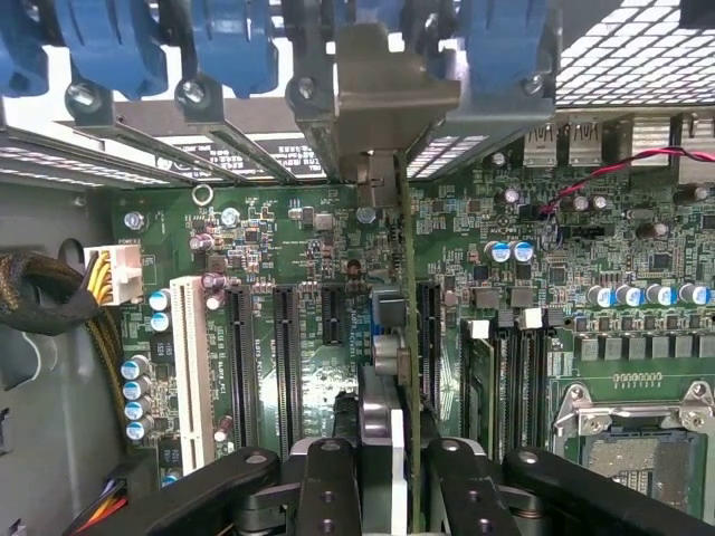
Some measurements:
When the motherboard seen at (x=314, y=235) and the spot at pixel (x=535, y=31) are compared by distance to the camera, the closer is the spot at pixel (x=535, y=31).
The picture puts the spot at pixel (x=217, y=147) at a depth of 0.113 m.
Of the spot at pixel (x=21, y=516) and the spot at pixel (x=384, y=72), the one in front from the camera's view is the spot at pixel (x=384, y=72).
